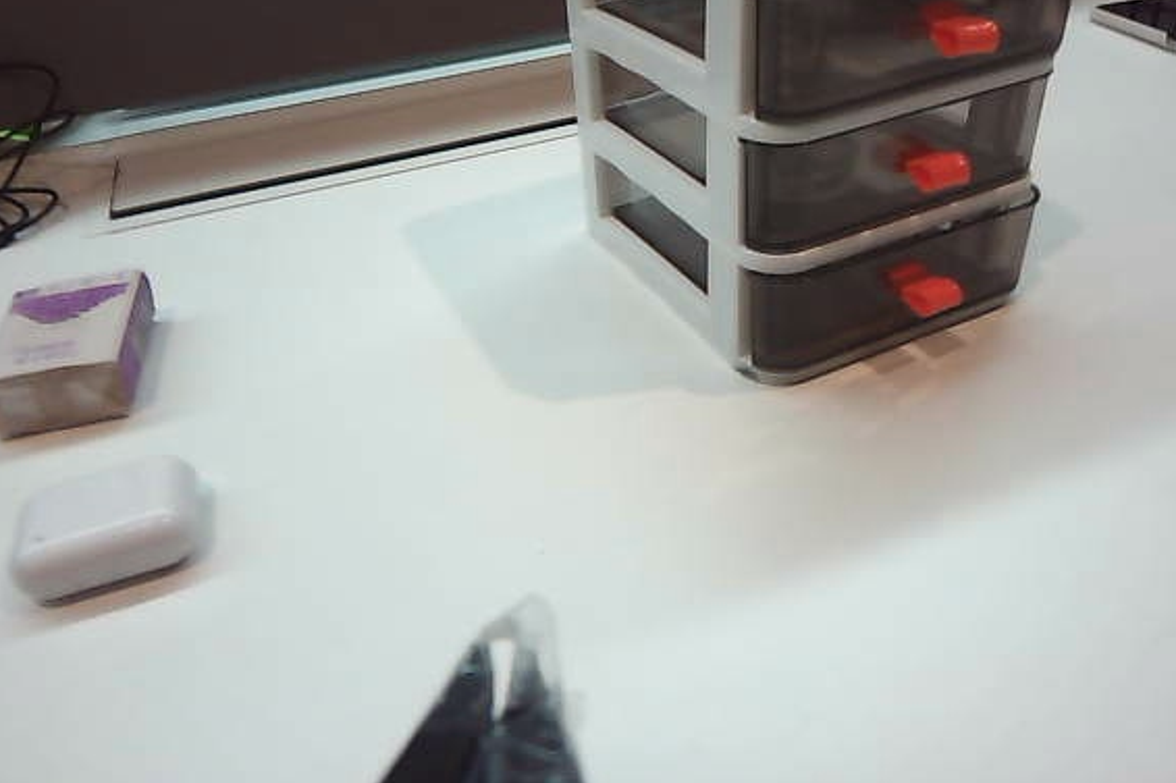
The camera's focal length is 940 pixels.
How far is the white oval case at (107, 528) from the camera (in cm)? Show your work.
Real span: about 3.9 cm
Edges: (91, 475), (125, 584)
Span in the image = sqrt((125 - 91)^2 + (584 - 475)^2) = 114 px
Depth = focal length * real span / span in the image = 940 * 3.9 / 114 = 32.2 cm
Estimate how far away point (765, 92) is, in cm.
31.0
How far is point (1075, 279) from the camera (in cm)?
41.5
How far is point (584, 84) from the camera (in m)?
0.435
